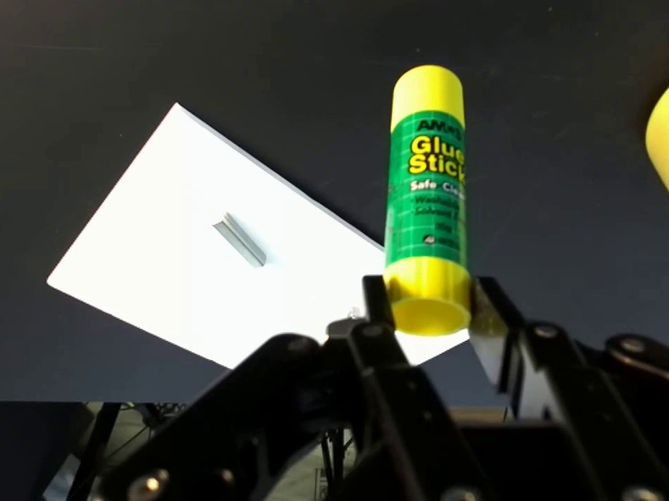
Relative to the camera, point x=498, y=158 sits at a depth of 0.31 m.
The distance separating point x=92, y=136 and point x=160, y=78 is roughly 0.06 m.
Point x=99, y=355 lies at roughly 0.49 m from the camera.
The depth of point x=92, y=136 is 0.31 m.
